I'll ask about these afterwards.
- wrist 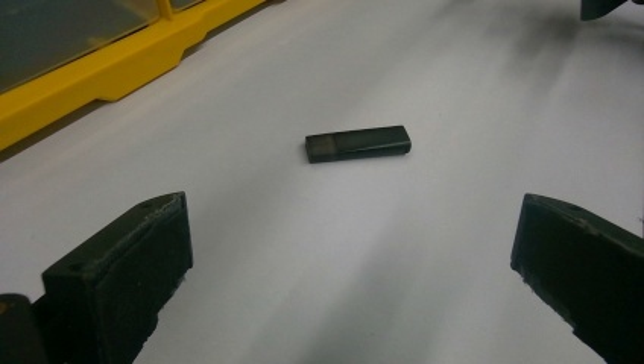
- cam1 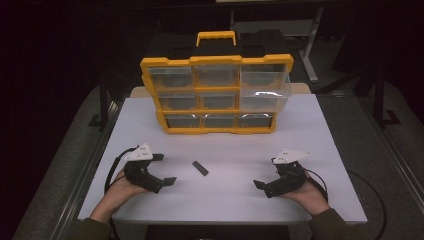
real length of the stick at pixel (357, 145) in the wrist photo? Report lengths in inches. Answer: 2.4 inches
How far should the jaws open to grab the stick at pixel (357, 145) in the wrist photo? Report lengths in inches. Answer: 0.7 inches
